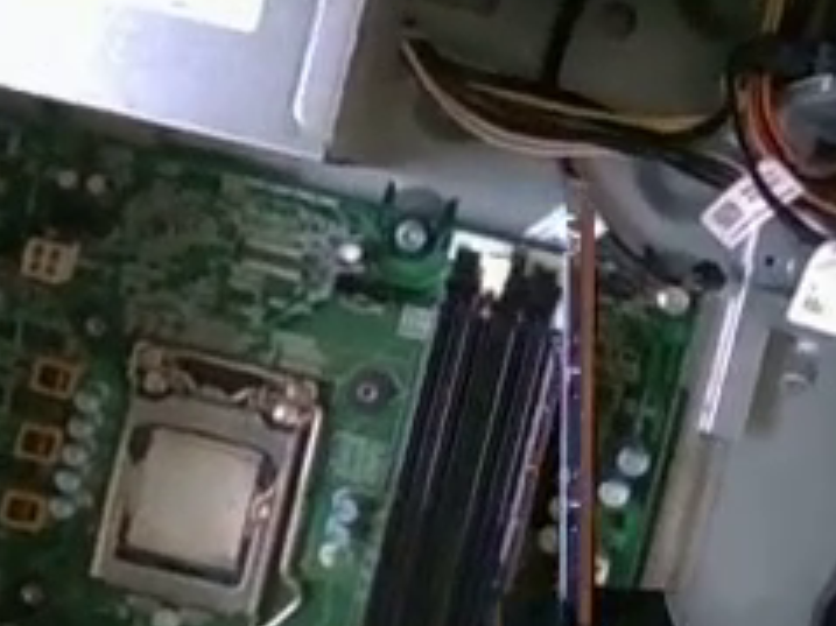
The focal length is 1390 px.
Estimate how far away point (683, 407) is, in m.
0.383
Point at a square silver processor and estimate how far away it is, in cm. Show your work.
Position in the image: (215, 445)
Edges: (186, 607), (232, 360)
Apparent size = √((232 − 186)² + (607 − 360)²) = 251 px
Actual size ≈ 6.7 cm
Depth = focal length × actual size ÷ apparent size = 1390 × 6.7 ÷ 251 = 37.1 cm
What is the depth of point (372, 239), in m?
0.372
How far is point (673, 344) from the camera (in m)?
0.374
